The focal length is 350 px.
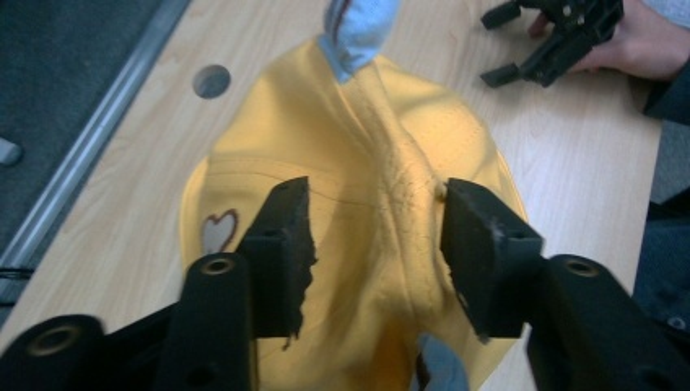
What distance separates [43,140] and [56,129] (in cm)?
5.3

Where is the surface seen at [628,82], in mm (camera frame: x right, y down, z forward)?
(326, -131, 403)

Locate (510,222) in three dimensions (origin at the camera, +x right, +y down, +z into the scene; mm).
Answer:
(37, 6, 78)

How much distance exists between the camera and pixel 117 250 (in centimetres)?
39.6

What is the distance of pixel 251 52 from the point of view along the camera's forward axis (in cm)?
45.4

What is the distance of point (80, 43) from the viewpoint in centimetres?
125.0

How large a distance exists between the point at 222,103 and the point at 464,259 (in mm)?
414

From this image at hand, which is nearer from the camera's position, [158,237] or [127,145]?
[158,237]

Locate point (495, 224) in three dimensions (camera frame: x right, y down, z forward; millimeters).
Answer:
(33, 6, 77)

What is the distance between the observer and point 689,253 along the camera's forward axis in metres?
0.395

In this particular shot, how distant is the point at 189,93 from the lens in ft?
1.459

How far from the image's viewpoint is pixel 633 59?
1.132 ft

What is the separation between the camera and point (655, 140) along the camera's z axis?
0.384m

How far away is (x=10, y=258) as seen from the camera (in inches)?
40.94

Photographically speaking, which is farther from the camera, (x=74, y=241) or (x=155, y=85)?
(x=155, y=85)

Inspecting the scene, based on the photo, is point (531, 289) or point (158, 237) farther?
point (158, 237)

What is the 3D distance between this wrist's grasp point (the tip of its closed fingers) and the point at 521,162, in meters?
0.335

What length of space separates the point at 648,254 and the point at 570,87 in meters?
0.210

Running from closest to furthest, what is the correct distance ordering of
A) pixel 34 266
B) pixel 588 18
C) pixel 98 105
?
pixel 588 18
pixel 34 266
pixel 98 105

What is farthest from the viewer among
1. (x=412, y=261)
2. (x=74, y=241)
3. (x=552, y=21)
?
(x=74, y=241)

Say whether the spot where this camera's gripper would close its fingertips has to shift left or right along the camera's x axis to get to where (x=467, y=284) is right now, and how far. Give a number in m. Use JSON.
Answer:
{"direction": "right", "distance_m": 0.021}

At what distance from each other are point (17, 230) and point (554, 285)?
144.8 cm

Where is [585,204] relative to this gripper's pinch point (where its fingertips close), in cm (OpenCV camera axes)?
(24.5, 0.2, 25.8)

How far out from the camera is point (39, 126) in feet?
3.832

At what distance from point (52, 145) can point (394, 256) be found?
143.6 cm

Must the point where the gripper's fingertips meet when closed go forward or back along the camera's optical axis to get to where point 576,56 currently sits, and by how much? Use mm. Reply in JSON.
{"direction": "forward", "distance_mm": 232}

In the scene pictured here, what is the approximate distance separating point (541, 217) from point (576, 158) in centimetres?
8.0
